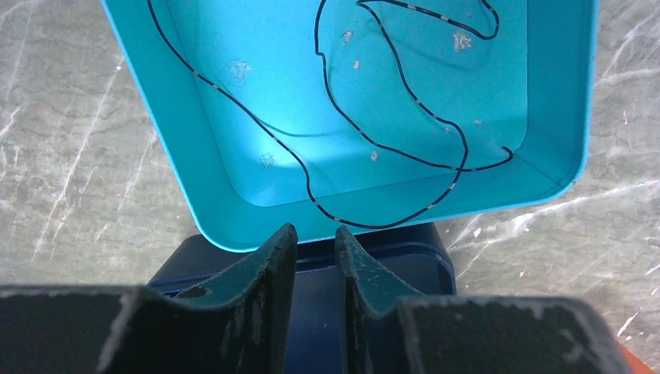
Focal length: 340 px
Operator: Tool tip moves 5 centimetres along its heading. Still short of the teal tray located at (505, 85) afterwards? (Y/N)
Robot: Y
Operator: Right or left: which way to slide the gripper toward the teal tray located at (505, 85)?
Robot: right
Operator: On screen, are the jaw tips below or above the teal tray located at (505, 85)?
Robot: below
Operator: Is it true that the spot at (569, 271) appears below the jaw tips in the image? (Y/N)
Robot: Y
